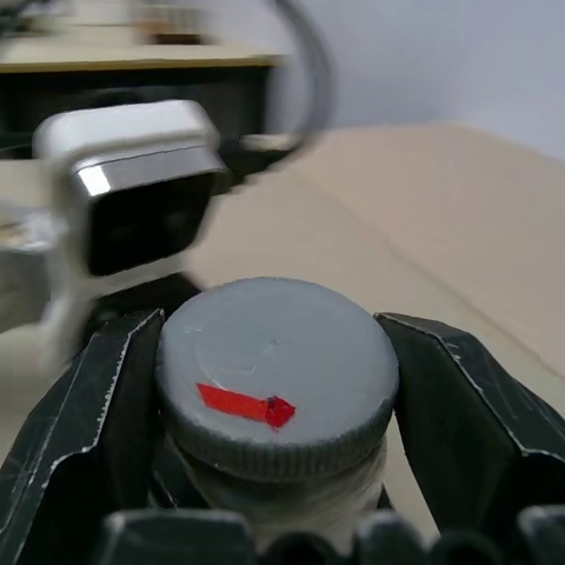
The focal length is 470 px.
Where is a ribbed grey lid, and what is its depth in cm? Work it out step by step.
Position in the image: (290, 340)
Opposite edges: (157, 379), (397, 379)
Apparent size = 397 − 157 = 240 px
Physical size ≈ 4.3 cm
Depth = focal length × physical size / apparent size = 470 × 4.3 / 240 = 8.4 cm
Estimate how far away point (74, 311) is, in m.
0.15
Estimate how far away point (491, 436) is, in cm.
6.2
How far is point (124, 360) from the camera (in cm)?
7.4
